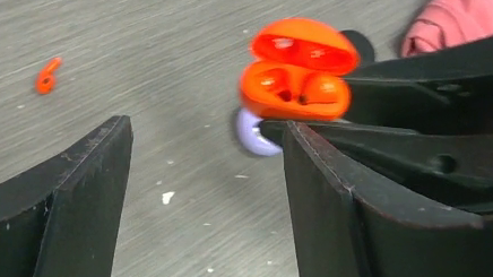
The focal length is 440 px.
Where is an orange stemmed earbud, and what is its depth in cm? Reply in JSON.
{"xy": [46, 80], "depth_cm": 33.8}
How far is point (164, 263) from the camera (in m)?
0.324
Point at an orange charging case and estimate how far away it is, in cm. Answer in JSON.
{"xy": [293, 81], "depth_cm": 19.5}
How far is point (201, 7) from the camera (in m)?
0.416
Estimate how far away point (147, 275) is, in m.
0.318
